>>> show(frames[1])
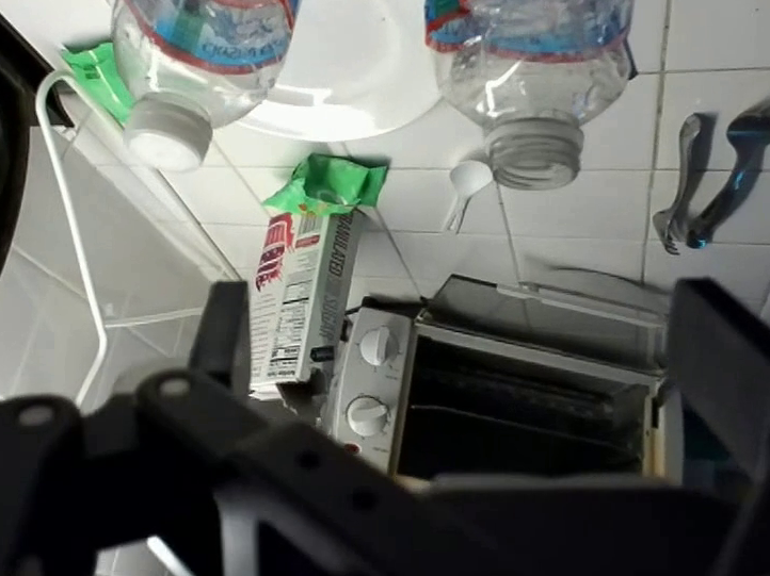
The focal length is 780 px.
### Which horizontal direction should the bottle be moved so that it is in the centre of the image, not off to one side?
right

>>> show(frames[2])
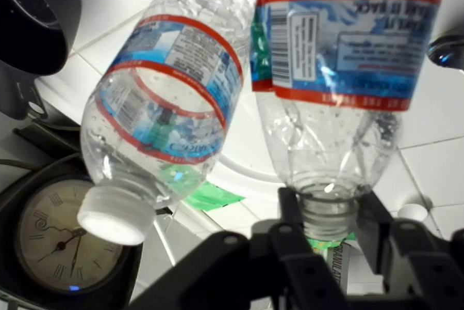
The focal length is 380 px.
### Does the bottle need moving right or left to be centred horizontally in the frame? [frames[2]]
right

